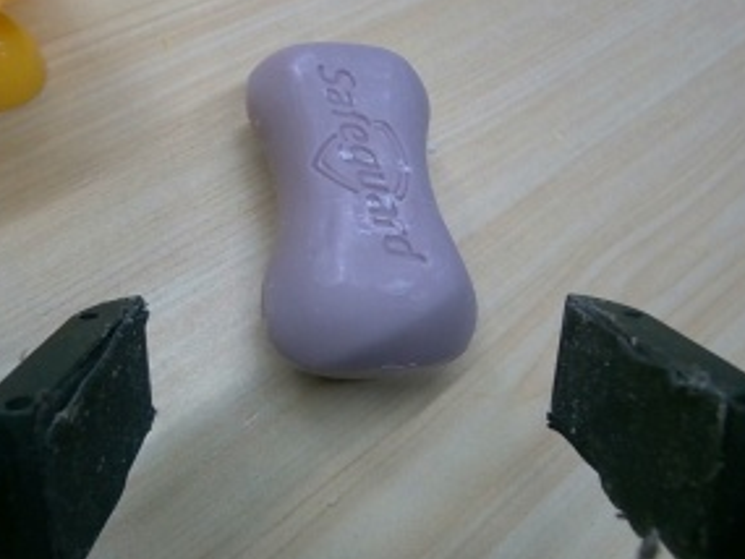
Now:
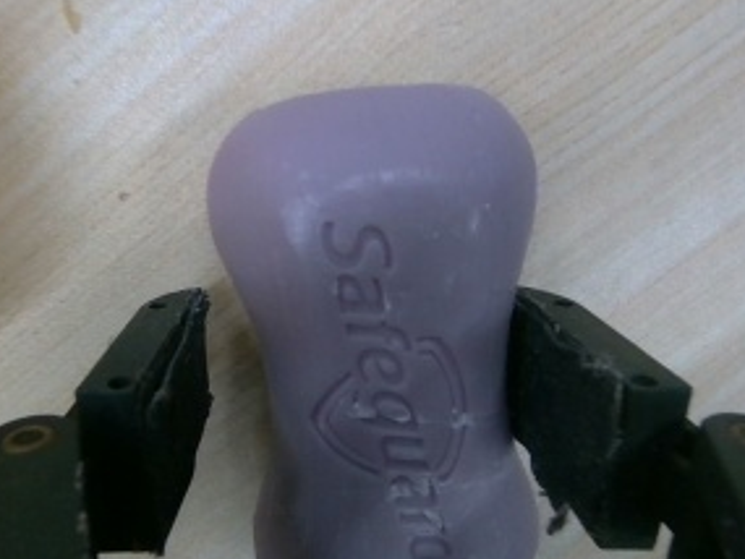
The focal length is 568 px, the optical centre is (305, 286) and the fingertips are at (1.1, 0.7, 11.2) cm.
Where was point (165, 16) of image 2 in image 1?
[220, 49]
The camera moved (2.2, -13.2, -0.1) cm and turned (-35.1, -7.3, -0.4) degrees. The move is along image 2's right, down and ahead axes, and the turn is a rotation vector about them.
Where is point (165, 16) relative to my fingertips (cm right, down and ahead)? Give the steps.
Match in image 1: (220, 49)
Lens distortion: small
With the camera's turn undone = (220, 49) rotated by (35.1, 7.3, 0.4) degrees = (266, -603)
Parallax in y = -603 - 16 = -619 px
Pixels from centre = -603 - 286 = -889 px
Depth = (focal length * move down - pixels from centre * move ahead) / parallax = (568 * (-13.2) - (-889) * (-0.1)) / (-619) = (-7497.6 - 88.9) / (-619) = -7586.5 / (-619) = 12.3 cm
Right of the camera = (x - centre x) * depth / focal length = (165 - 305) * 12.3 / 568 = -3.0 cm
Down from the camera = (y - centre y) * depth / focal length = (16 - 286) * 12.3 / 568 = -5.8 cm
Offset = (right, down, depth) - fingertips = (-3.0, -5.8, 12.3) - (1.1, 0.7, 11.2) = (-4.1, -6.5, 1.1) cm
Would the fingertips close on that exact spot? no
